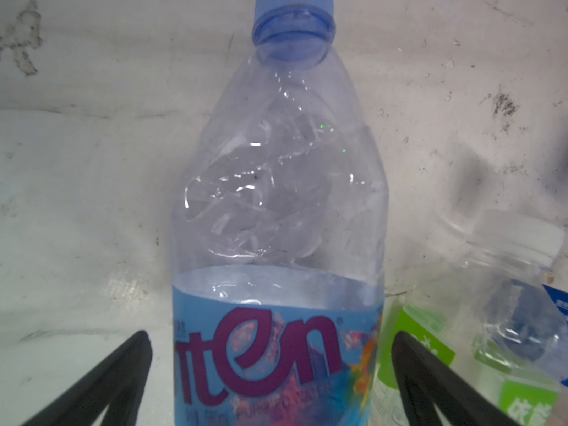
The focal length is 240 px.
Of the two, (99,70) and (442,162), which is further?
(442,162)

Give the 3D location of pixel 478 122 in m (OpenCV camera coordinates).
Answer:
(0.115, -0.051, 0.147)

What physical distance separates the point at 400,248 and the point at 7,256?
196mm

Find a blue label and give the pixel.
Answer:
(273,359)

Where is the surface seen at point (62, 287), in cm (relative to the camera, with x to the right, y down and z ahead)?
(-10.2, 3.2, 10.6)

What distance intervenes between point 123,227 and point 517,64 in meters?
0.234

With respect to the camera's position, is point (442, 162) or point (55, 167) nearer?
point (55, 167)

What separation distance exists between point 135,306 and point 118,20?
0.119 m

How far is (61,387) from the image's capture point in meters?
0.112

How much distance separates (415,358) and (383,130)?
101 millimetres

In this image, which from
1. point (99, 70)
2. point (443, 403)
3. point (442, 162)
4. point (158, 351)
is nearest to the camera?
point (443, 403)

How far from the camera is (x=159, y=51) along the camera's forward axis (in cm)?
10.1

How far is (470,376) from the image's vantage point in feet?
0.356

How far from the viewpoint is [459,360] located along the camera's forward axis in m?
0.111

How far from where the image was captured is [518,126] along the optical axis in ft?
0.509

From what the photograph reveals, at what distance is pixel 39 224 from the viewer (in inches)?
3.92

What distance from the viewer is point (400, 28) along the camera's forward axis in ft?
0.415

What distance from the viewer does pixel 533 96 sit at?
6.09 inches

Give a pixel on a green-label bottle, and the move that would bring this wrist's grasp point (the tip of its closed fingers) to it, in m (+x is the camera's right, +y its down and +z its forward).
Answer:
(425, 328), offset (0.076, 0.005, 0.030)
